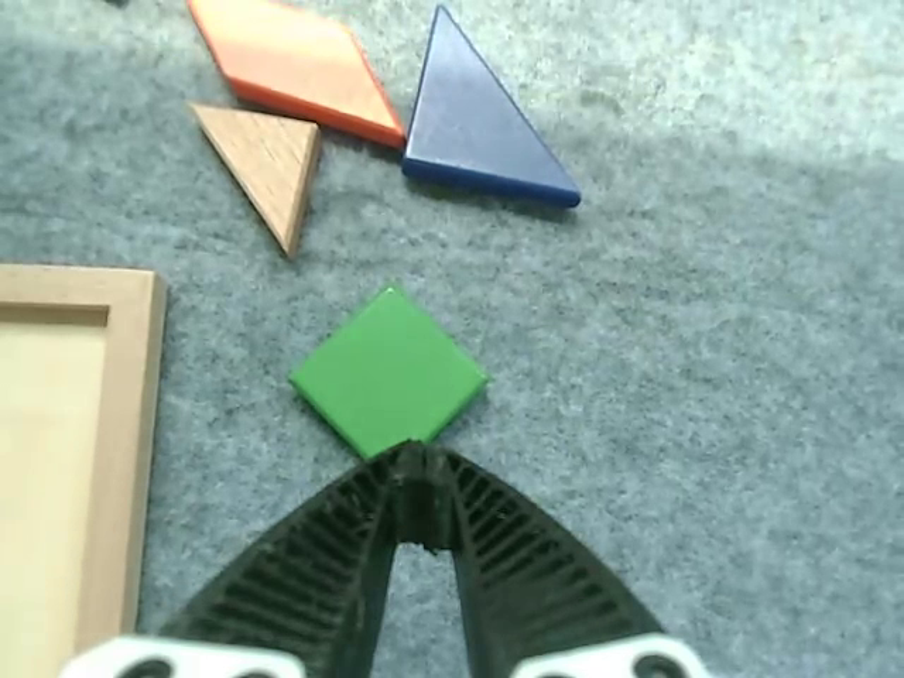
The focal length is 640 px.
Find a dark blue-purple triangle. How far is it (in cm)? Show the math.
Position in the image: (473, 127)
Opposite edges: (410, 177), (513, 101)
Apparent span = sqrt((513 - 410)**2 + (177 - 101)**2) = 128 px
Real span ~ 3.4 cm
Distance from the camera = focal length * real span / apparent span = 640 * 3.4 / 128 = 17.0 cm
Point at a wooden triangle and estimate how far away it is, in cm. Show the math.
Position in the image: (270, 157)
Opposite edges: (238, 182), (318, 127)
Apparent span = sqrt((318 - 238)**2 + (182 - 127)**2) = 97 px
Real span ~ 2.5 cm
Distance from the camera = focal length * real span / apparent span = 640 * 2.5 / 97 = 16.5 cm
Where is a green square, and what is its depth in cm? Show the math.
Position in the image: (389, 370)
Opposite edges: (336, 430), (441, 329)
Apparent span = sqrt((441 - 336)**2 + (430 - 329)**2) = 146 px
Real span ~ 3.5 cm
Distance from the camera = focal length * real span / apparent span = 640 * 3.5 / 146 = 15.3 cm
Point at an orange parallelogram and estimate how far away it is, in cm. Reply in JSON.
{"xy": [298, 64], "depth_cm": 16.9}
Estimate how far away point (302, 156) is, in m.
0.17
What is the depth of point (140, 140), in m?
0.17
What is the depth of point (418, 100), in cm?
16.9
